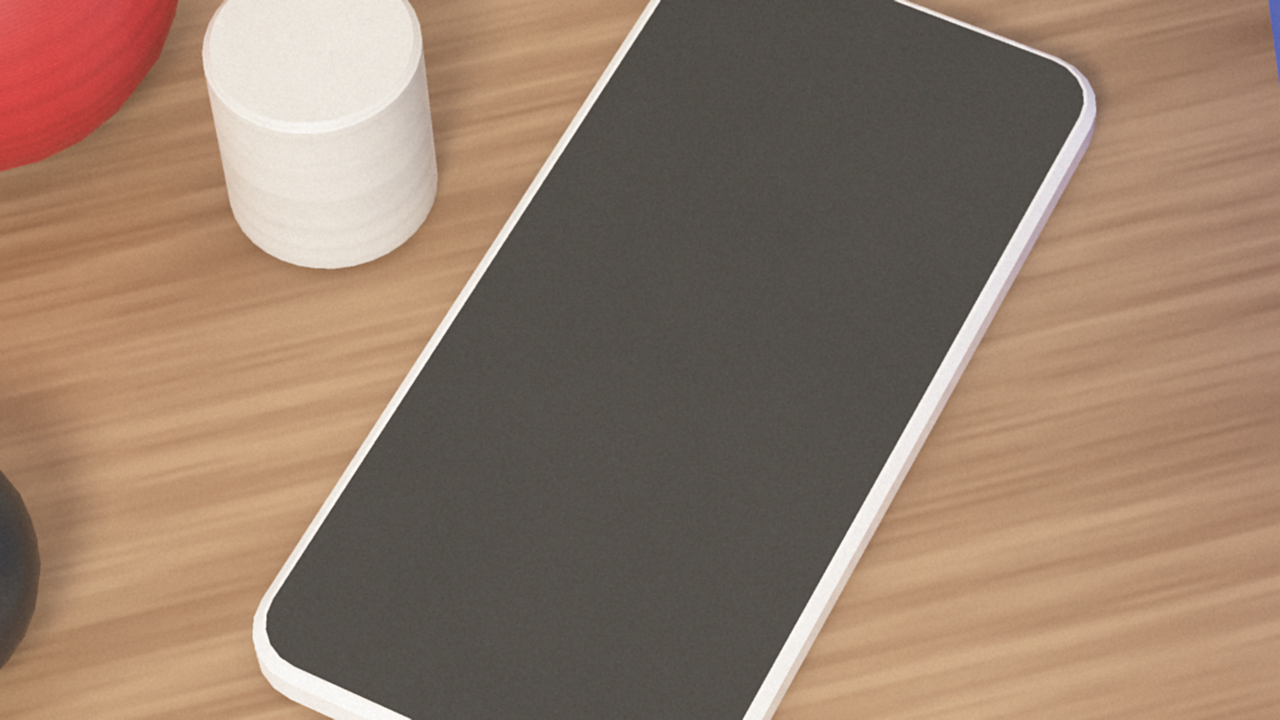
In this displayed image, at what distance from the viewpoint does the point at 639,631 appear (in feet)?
1.806

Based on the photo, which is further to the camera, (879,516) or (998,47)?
(998,47)

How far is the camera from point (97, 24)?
0.573 m

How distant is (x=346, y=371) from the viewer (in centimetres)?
58.7

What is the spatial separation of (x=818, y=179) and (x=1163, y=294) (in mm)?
57

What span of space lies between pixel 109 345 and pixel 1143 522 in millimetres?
162

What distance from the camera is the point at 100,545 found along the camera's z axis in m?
0.570

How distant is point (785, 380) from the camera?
0.574 m

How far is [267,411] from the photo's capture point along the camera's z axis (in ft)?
1.913

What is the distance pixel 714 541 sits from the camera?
1.833 ft

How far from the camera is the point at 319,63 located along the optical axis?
57.3cm

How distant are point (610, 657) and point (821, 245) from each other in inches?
3.14

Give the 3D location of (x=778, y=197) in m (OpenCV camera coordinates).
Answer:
(0.022, -0.026, 0.593)

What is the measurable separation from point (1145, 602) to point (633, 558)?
3.00 inches

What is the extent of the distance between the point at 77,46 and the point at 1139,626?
182mm

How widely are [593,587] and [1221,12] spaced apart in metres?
0.153

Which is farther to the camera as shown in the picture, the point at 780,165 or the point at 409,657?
the point at 780,165

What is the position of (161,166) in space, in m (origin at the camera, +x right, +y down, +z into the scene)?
(-0.077, -0.031, 0.610)

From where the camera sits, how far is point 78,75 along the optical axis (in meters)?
0.575

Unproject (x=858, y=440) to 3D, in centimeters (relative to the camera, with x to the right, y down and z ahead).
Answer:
(3.3, 1.2, 56.8)
